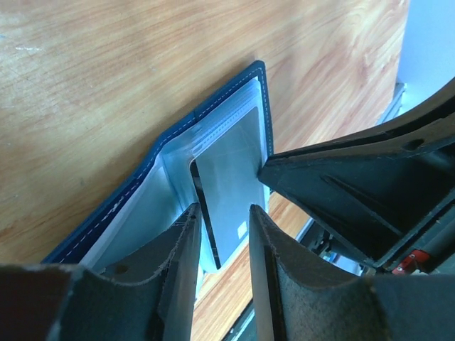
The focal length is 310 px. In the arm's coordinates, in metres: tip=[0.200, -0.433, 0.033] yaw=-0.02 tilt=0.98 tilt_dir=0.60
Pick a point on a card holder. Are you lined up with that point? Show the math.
Card holder: pixel (205, 158)
Spot straight below the gripper: (187, 194)
Offset right in the picture ≈ 0.001 m
Offset up in the picture ≈ 0.023 m
Picture right, in the arm's axes = (cos(yaw), sin(yaw)) = (cos(-0.02), sin(-0.02)) = (1.000, -0.020)
Picture up, in the arm's axes = (-sin(yaw), cos(yaw)) = (0.020, 1.000)
Move = offset right × picture right + offset up × picture up = 0.001 × (1.000, -0.020) + 0.023 × (0.020, 1.000) = (0.001, 0.023) m
New position = tip + move = (0.200, -0.433) + (0.001, 0.023) = (0.201, -0.410) m
Distance to move = √(0.001² + 0.023²) = 0.023 m
Lined up (within 0.02 m)? 0.023 ≥ 0.02, so no
